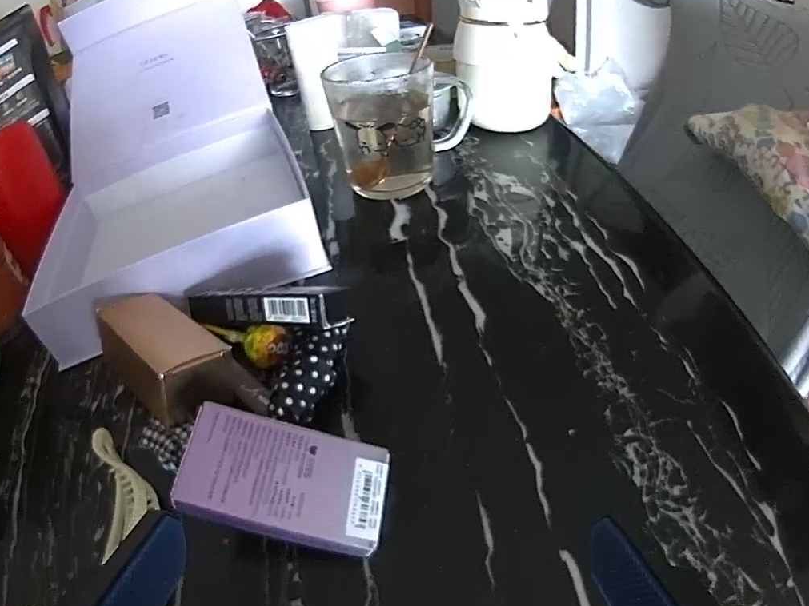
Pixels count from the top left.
Q: What's your best estimate of how long the purple box at (x=298, y=485) is? No need to be exact. Tell me briefly.
A: Approximately 9 centimeters.
Q: closest to cam between the purple box at (x=298, y=485) and the black barcode box at (x=294, y=304)? Tell me briefly.
A: The purple box, it seems.
